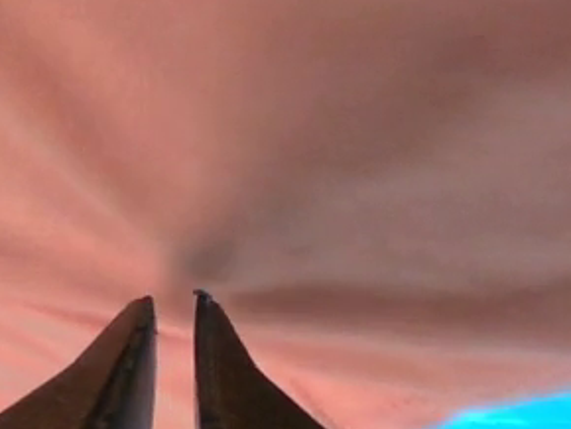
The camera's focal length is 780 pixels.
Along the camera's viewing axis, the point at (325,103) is 0.107 metres out.
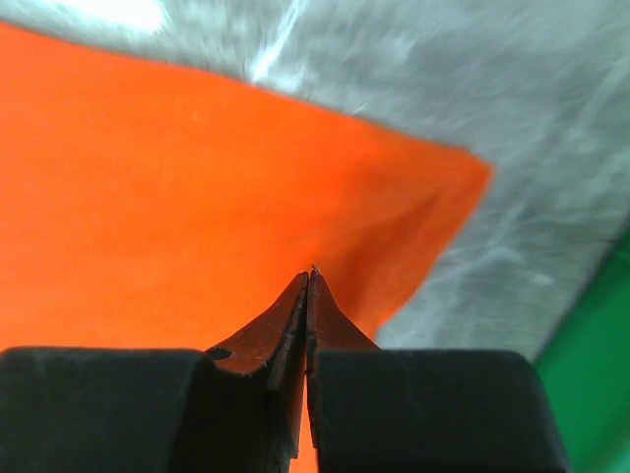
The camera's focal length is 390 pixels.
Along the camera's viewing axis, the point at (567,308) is 0.193 metres out.
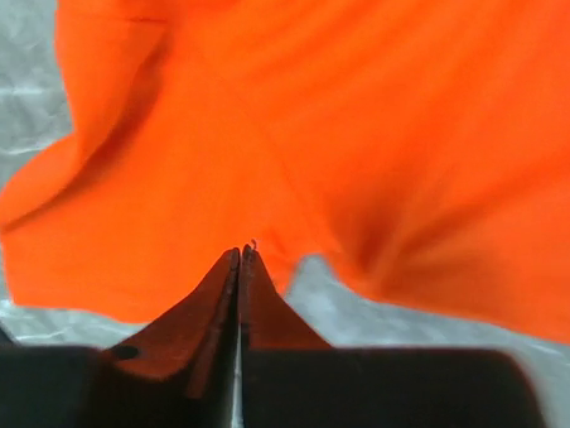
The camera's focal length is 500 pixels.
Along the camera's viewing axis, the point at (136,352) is 0.074 metres out.
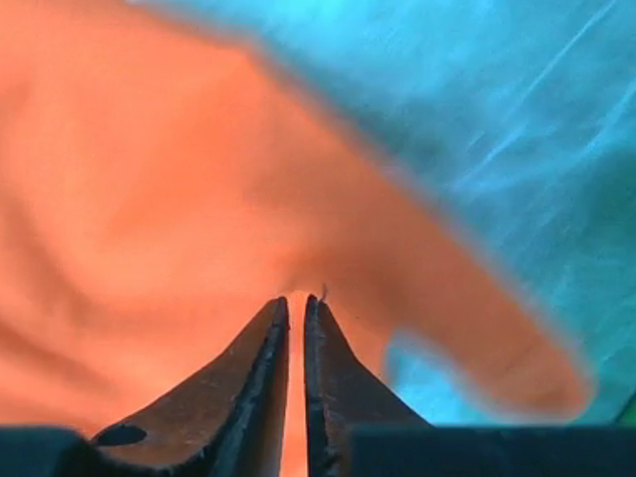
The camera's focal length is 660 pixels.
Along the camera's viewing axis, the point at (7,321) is 0.183 metres out.
